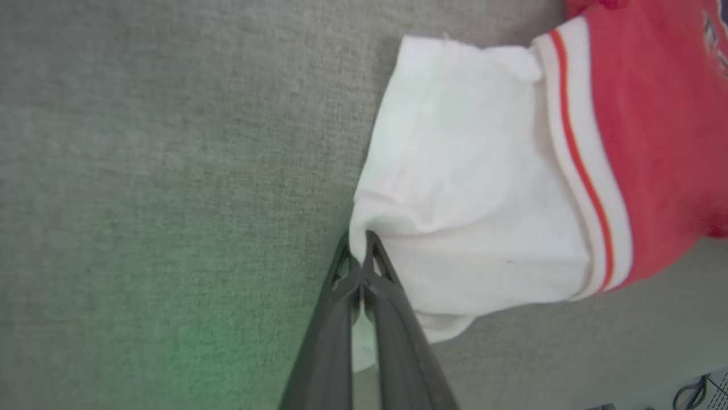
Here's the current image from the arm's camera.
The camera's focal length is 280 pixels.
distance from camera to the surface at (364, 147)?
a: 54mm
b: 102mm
b
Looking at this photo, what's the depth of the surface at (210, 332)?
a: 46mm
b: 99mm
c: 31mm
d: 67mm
b
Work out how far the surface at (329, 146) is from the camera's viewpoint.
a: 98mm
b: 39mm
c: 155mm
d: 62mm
a
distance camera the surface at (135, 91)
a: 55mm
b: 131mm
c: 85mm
c
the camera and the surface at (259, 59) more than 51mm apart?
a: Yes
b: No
a
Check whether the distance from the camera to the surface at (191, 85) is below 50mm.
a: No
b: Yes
a
